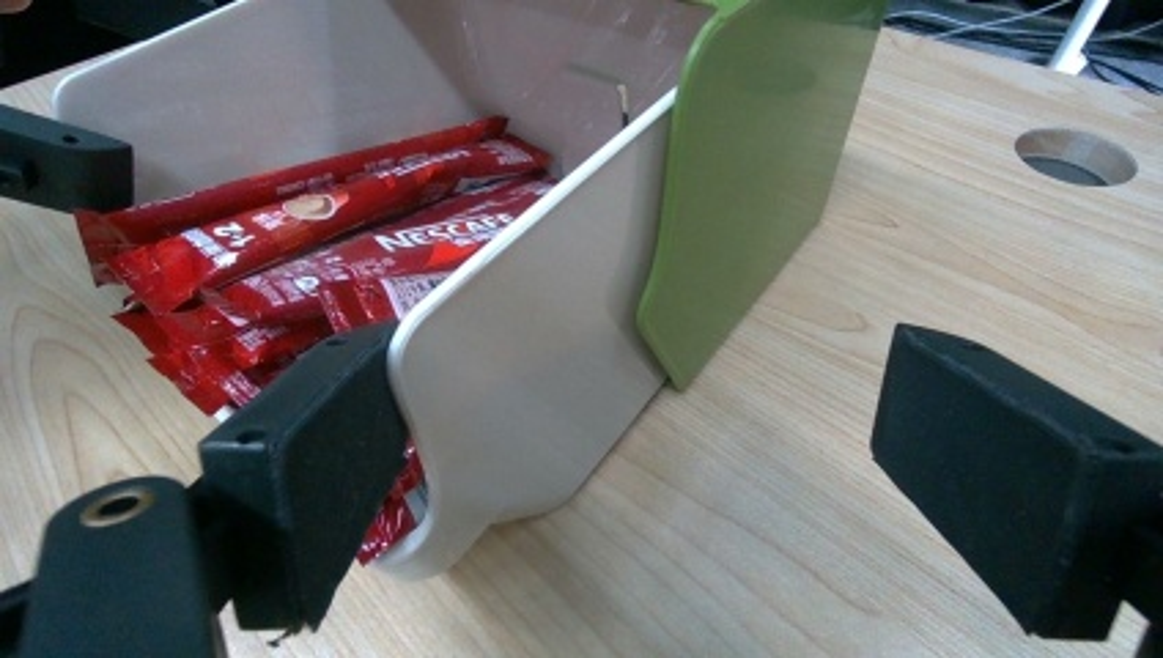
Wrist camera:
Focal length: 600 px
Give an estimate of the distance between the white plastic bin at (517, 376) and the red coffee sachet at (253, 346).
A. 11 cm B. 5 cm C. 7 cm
C
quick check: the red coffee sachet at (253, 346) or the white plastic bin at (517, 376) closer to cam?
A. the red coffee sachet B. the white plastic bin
B
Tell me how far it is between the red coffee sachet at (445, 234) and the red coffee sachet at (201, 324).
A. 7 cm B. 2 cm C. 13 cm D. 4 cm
A
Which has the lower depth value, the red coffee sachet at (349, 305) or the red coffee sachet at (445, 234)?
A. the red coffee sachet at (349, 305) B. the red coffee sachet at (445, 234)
A
